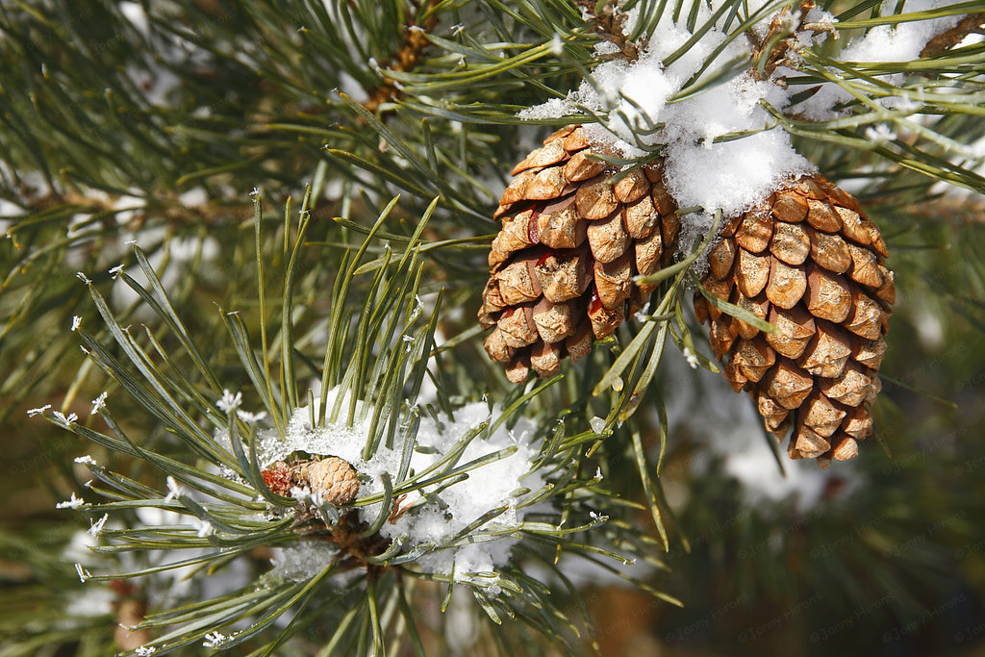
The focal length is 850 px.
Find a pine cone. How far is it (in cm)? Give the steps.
Pixel: (807, 312)
Opposite edges: (791, 183), (820, 465)
Size in pixels = √((820 − 791)² + (465 − 183)²) = 283 px
True size ≈ 5.2 cm
Distance from the camera = focal length × true size / size in pixels = 850 × 5.2 / 283 = 15.6 cm
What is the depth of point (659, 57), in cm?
16.0
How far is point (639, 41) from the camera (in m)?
0.16
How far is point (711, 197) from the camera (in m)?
0.16
